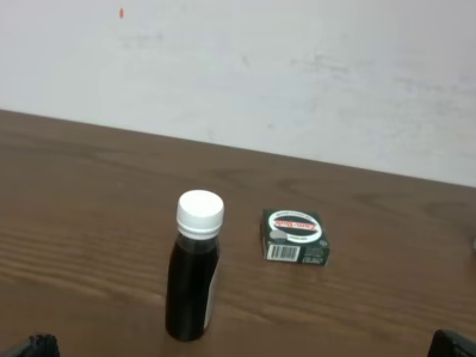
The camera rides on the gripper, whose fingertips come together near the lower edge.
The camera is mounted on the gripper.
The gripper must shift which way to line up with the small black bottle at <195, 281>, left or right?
left
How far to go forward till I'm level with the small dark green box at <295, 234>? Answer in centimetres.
26.8
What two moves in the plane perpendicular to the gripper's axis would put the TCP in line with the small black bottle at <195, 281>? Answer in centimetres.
left 2.7, then down 8.3
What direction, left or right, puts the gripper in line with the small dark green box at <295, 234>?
right
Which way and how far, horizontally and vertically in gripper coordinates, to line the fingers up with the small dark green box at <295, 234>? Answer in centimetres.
right 6.0, then down 11.4
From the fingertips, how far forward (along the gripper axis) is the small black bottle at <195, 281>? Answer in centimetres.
14.6
